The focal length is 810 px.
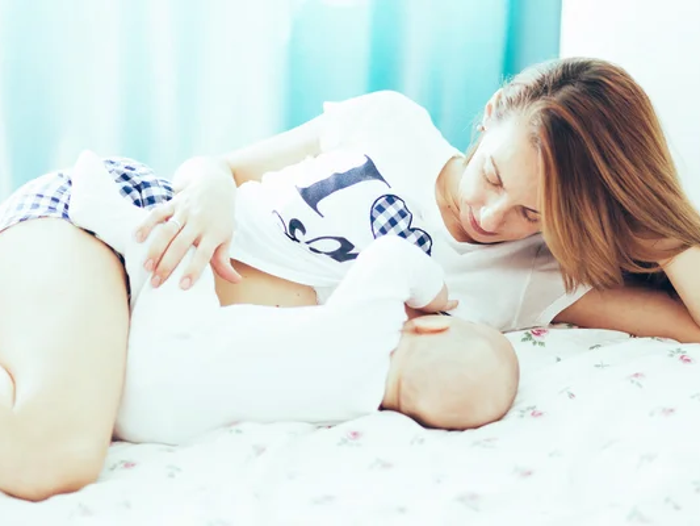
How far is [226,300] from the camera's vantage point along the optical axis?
1124mm

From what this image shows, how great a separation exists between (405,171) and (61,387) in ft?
2.34

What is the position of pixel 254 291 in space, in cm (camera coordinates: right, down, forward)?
(-14, 4, 115)

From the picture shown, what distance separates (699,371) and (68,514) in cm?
82

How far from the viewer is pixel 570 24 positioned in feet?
7.97

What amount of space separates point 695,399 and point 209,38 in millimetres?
1594

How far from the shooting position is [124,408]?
0.93 metres

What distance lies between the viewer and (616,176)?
1170 millimetres

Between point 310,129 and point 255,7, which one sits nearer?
point 310,129

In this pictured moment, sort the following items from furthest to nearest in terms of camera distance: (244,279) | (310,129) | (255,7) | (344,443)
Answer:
(255,7) > (310,129) > (244,279) > (344,443)

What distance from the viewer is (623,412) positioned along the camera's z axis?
0.98m

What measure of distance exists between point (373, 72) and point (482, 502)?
1.76 metres

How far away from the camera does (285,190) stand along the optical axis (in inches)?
50.1

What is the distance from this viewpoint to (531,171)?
3.83 ft

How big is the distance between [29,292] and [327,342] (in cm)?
34

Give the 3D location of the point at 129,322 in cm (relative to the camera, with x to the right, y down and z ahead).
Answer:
(-26, 7, 97)

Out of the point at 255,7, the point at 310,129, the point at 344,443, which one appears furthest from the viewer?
the point at 255,7

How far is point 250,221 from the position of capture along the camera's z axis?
121cm

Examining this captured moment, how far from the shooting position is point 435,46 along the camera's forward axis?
2.41 meters

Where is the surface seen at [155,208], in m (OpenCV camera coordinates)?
(-0.25, -0.07, 1.07)

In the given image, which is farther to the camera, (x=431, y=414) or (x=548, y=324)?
(x=548, y=324)

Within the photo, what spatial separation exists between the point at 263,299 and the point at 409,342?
9.2 inches

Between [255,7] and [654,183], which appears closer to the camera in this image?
[654,183]
